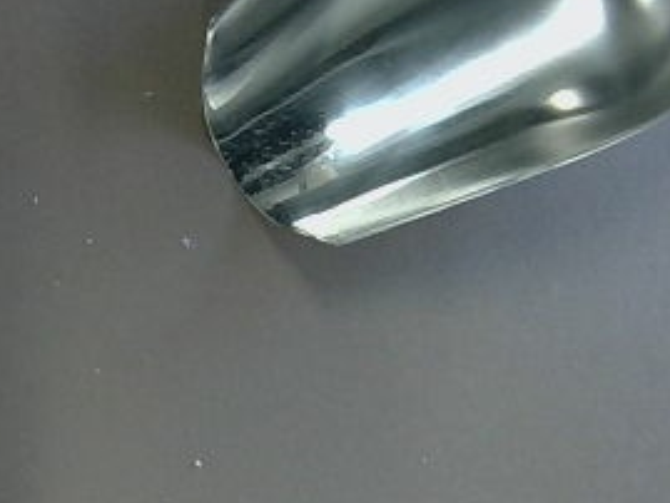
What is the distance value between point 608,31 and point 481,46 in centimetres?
3.4

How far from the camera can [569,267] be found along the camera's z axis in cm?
33.9

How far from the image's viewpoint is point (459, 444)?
13.07 inches

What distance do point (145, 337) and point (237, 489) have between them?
5.1cm

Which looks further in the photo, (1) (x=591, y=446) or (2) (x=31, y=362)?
(1) (x=591, y=446)

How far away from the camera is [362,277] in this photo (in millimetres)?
331

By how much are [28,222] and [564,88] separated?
15.0 centimetres

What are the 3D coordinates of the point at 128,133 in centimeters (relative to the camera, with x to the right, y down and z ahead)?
(-5.8, -3.3, 32.4)

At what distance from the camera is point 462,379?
0.333 m

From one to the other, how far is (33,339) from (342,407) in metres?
0.090

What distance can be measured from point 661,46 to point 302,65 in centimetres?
9.4

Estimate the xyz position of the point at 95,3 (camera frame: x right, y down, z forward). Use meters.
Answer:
(-0.067, -0.070, 0.325)

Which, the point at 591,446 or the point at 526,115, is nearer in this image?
the point at 526,115

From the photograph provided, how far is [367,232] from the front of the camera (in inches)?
12.61

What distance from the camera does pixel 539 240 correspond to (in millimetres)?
338

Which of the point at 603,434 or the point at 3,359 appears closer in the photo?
the point at 3,359

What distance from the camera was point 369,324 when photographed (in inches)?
13.01

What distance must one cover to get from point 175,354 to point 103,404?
25mm

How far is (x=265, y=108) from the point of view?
31.6 cm

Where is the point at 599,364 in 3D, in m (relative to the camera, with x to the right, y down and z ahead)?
(0.076, 0.033, 0.339)

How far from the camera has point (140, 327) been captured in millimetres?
322
